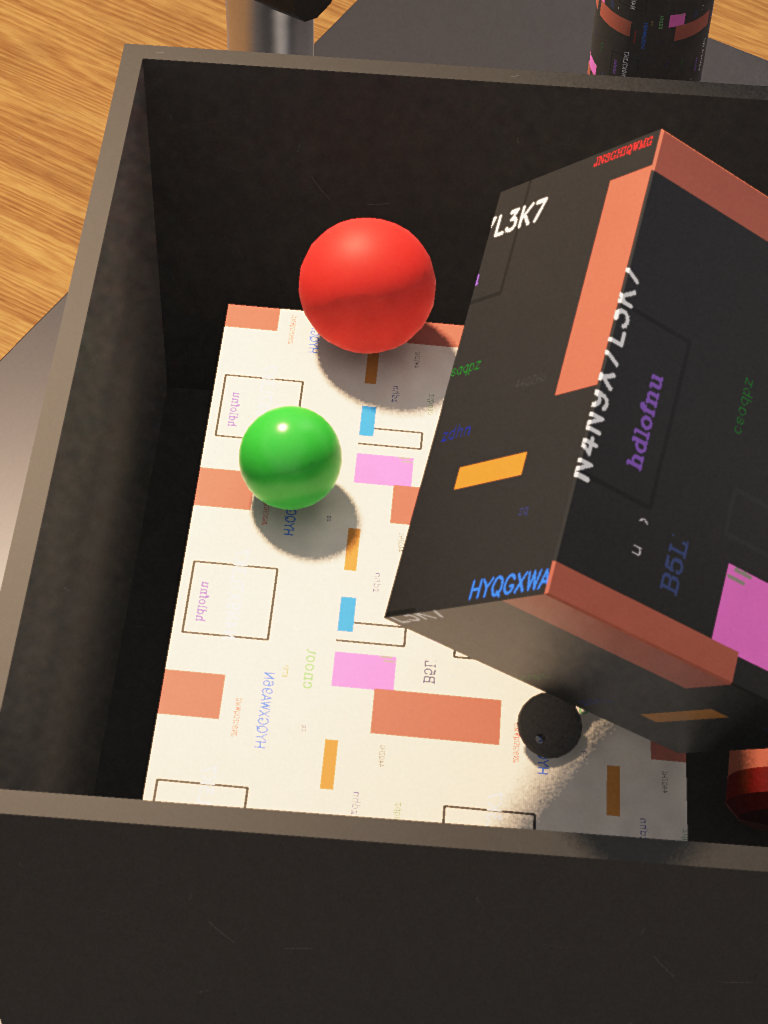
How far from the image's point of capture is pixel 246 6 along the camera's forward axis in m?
1.142

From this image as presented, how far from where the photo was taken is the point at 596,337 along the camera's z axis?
756 mm

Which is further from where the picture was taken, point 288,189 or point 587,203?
point 288,189

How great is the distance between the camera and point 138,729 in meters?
1.034

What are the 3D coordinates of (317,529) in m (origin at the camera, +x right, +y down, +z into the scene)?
(-0.028, 0.007, 0.931)

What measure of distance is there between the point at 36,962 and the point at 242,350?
0.297 m

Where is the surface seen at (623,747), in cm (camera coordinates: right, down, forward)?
(9.2, 9.1, 86.6)

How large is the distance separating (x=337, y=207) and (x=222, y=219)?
0.056 metres

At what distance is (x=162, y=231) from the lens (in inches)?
42.56

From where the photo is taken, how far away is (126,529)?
1056 mm

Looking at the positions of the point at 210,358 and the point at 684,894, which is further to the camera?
the point at 210,358

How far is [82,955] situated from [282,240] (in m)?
0.392

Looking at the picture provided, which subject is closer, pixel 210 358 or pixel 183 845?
pixel 183 845

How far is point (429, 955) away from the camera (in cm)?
80.8

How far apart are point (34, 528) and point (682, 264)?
0.255 m

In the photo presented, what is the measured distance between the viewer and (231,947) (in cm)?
81.4

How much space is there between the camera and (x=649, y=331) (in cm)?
75.9

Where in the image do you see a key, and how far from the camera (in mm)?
(549, 725), 860 mm
